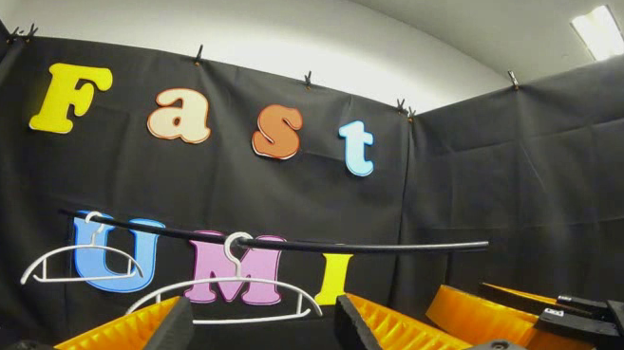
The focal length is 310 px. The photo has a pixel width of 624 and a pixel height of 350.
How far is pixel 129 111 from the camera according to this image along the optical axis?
0.949 metres

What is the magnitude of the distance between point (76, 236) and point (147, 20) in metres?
1.517

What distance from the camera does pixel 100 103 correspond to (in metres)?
0.897

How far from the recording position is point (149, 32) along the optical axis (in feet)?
4.702

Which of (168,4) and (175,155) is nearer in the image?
(175,155)

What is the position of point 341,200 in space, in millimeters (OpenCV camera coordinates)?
(116, 113, 1175)

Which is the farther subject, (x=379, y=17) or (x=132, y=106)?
(x=379, y=17)

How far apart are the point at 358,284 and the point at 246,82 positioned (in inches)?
40.58

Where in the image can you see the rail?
(322,246)

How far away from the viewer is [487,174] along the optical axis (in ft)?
3.416

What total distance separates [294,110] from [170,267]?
0.833 m

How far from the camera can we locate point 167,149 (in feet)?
3.228

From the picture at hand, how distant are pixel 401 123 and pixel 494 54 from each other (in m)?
2.200

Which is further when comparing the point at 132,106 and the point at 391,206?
the point at 391,206

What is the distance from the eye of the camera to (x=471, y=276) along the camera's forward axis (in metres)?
0.967

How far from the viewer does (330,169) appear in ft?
3.919

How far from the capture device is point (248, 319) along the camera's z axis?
0.932m

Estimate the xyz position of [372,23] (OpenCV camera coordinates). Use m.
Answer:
(0.532, -1.356, 2.123)
